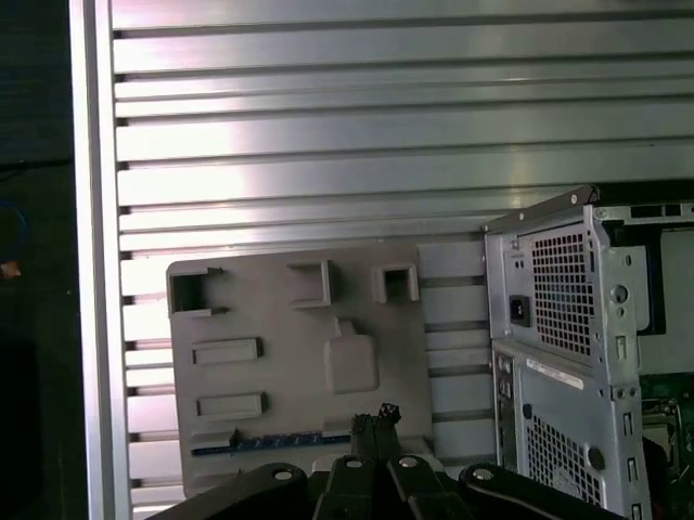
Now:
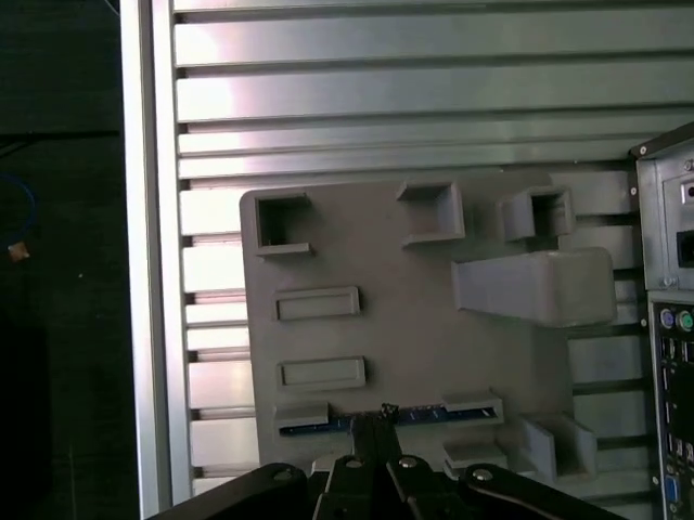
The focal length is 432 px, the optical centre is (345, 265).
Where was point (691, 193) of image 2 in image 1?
[516, 265]
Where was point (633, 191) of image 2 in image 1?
[483, 258]
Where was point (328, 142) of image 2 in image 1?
[238, 221]
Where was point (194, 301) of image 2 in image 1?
[133, 347]
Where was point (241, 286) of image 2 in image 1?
[169, 337]
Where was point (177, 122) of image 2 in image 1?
[118, 206]
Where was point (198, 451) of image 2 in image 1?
[135, 466]
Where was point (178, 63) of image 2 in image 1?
[119, 158]
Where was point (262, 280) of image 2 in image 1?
[182, 334]
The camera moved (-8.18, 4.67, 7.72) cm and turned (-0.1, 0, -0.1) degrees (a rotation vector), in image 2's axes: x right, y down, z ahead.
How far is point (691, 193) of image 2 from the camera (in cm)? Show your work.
Match in image 1: (516, 265)
Lens distortion: small
Corrected for the turn = (516, 265) rotated by (0.1, 0, 0.1) degrees = (516, 265)
Disparity in x = 516 − 691 = -175 px
Pixels from centre = 516 − 345 = 171 px
Depth = (focal length × move right − pixels from centre × move ahead) ÷ disparity = (432 × (-8.18) − 171 × 7.72) ÷ (-175) = (-3533.76 − 1320.12) ÷ (-175) = -4853.88 ÷ (-175) = 27.7 cm
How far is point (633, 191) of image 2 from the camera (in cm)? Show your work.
Match in image 1: (483, 258)
Lens distortion: small
Corrected for the turn = (483, 258) rotated by (0.1, 0, 0.1) degrees = (483, 257)
Disparity in x = 483 − 633 = -150 px
Pixels from centre = 483 − 345 = 138 px
Depth = (focal length × move right − pixels from centre × move ahead) ÷ disparity = (432 × (-8.18) − 138 × 7.72) ÷ (-150) = (-3533.76 − 1065.36) ÷ (-150) = -4599.12 ÷ (-150) = 30.7 cm
